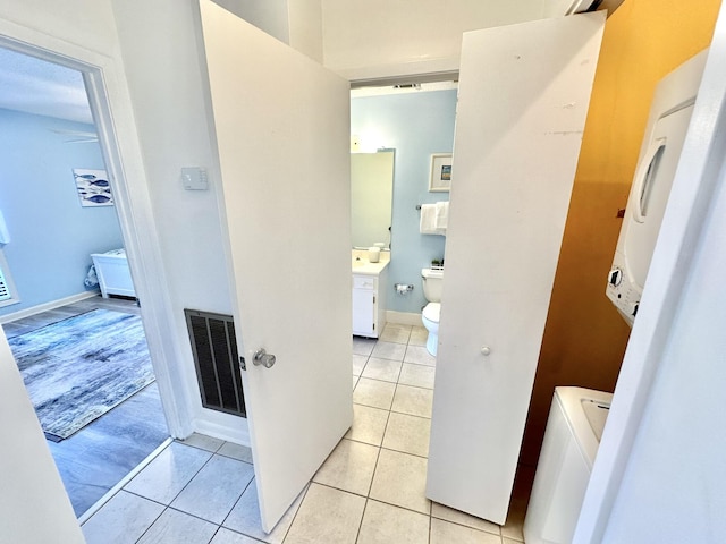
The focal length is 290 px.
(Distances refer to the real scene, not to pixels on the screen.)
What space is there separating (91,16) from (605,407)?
2.47 meters

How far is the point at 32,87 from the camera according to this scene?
96.6 inches

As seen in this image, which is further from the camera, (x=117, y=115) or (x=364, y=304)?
(x=364, y=304)

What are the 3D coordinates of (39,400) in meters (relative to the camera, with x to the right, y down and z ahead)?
(-2.32, 0.92, 2.07)

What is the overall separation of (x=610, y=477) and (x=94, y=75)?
2.13 metres

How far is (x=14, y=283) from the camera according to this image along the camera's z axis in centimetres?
333

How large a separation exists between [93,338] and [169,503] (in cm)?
243

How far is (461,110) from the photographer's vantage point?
3.07 feet

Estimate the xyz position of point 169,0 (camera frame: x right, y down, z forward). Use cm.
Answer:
(-80, -112, 119)

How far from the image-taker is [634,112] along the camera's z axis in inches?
42.5

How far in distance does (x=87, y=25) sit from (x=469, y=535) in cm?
271

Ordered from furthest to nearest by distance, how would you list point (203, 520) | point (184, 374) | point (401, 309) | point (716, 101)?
point (401, 309) → point (184, 374) → point (203, 520) → point (716, 101)

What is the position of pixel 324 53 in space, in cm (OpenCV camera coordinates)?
(-18, -105, 140)

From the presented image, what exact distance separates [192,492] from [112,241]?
4.28 metres

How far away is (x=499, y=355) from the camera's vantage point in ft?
3.55

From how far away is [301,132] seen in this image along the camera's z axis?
1.12 meters

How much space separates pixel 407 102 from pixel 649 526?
9.41ft

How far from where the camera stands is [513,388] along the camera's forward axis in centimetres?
110

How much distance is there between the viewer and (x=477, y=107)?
3.01 feet

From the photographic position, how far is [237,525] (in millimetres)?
1313

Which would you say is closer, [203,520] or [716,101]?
[716,101]

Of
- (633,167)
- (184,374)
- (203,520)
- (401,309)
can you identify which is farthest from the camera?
(401,309)

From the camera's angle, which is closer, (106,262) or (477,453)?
(477,453)
